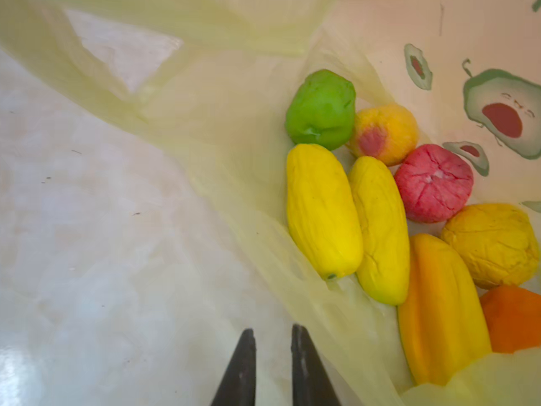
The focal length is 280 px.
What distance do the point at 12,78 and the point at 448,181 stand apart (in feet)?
1.331

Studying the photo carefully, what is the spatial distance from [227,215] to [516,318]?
232mm

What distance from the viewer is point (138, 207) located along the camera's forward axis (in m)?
0.228

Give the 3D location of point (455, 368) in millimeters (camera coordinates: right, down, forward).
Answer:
(125, 103, 195)

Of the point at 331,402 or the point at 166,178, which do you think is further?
the point at 166,178

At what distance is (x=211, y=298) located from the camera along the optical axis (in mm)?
211

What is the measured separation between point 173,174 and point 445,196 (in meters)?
0.242

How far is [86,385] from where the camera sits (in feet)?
0.559

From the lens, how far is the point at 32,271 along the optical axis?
18.9 centimetres

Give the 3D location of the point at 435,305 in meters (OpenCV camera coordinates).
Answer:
(0.122, 0.070, 0.212)

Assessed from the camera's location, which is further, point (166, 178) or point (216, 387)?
point (166, 178)

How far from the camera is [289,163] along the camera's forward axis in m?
0.245

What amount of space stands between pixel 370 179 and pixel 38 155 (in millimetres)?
276

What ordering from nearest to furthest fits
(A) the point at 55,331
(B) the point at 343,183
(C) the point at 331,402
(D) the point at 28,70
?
1. (C) the point at 331,402
2. (A) the point at 55,331
3. (B) the point at 343,183
4. (D) the point at 28,70

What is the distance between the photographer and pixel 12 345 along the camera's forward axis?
0.556 feet

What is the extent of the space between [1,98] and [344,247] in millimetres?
312

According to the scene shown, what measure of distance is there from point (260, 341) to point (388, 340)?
104mm

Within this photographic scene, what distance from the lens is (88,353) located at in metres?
0.177

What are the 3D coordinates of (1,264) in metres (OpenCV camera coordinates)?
(-0.175, 0.037, 0.186)

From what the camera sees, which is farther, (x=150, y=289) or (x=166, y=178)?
(x=166, y=178)

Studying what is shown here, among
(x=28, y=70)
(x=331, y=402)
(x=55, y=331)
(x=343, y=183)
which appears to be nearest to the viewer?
(x=331, y=402)

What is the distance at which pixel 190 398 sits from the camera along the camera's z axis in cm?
18.1

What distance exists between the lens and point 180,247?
222mm
